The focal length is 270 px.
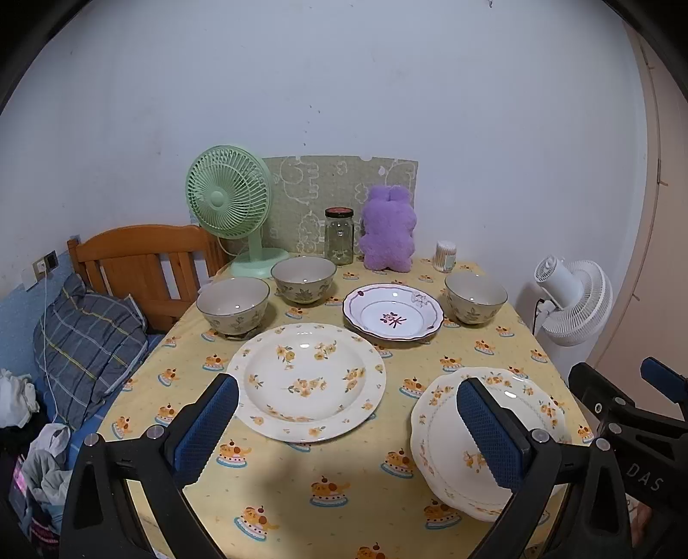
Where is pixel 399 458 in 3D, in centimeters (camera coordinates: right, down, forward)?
(5.7, 17.1, 24.5)

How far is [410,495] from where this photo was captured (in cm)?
20.6

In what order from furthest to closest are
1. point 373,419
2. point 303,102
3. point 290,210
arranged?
1. point 290,210
2. point 303,102
3. point 373,419

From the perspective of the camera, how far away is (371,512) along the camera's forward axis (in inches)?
7.51

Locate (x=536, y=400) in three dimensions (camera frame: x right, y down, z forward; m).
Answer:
(0.252, 0.132, 0.266)

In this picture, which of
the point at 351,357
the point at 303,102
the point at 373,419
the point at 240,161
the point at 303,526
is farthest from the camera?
the point at 303,102

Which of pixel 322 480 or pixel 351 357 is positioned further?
pixel 351 357

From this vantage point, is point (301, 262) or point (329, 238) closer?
point (301, 262)

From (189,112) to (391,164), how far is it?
619mm

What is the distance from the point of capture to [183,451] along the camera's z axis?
59mm

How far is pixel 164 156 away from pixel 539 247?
1.252 meters

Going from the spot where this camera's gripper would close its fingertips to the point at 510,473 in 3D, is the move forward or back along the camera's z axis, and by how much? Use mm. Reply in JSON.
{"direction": "back", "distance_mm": 72}

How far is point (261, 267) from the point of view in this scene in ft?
2.020

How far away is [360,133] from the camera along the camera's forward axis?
579 mm

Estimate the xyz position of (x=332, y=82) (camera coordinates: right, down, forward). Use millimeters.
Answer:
(-36, -557, 505)

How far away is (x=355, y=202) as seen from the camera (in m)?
0.677

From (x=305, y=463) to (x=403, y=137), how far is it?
70.8cm

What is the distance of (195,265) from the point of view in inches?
30.56

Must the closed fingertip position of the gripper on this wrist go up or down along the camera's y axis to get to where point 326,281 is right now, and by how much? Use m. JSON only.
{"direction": "up", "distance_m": 0.068}

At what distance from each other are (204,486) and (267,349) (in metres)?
0.211

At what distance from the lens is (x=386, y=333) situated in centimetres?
43.0

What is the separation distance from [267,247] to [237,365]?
504mm

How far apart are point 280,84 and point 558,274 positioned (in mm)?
898

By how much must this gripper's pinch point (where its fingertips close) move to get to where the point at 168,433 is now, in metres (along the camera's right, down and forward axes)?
(-0.057, 0.008, -0.068)

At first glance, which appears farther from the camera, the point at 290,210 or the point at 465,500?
the point at 290,210

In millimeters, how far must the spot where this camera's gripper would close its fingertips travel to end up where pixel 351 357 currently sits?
231

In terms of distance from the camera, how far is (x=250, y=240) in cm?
61.9
